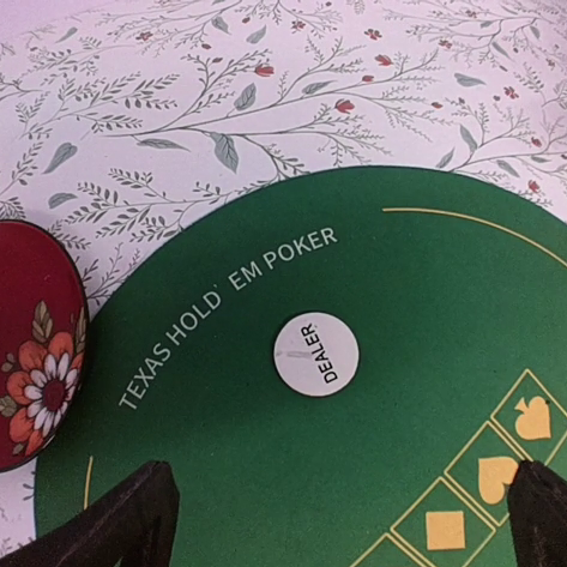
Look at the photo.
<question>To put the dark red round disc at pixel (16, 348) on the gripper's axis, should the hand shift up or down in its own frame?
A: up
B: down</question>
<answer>B</answer>
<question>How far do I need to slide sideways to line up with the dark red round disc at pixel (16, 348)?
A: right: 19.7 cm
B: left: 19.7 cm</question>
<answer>B</answer>
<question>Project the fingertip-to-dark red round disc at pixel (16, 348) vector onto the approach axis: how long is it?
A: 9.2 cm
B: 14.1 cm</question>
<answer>A</answer>
